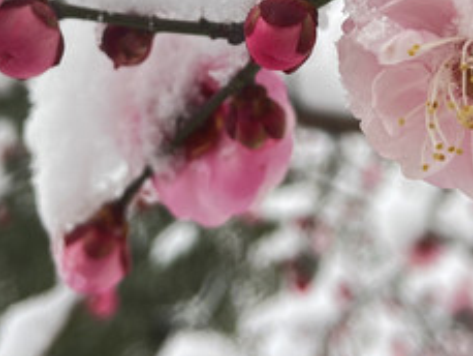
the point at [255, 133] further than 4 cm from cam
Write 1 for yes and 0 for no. 1
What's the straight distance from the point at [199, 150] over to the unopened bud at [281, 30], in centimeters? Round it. 3 cm
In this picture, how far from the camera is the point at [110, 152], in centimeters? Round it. 11 cm
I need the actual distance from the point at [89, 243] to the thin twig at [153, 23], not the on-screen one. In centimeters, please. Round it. 3 cm
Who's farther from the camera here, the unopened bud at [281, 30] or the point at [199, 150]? The point at [199, 150]
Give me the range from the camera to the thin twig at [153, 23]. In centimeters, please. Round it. 9 cm
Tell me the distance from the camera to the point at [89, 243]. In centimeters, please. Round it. 10 cm
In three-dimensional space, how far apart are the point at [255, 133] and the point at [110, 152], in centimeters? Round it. 2 cm
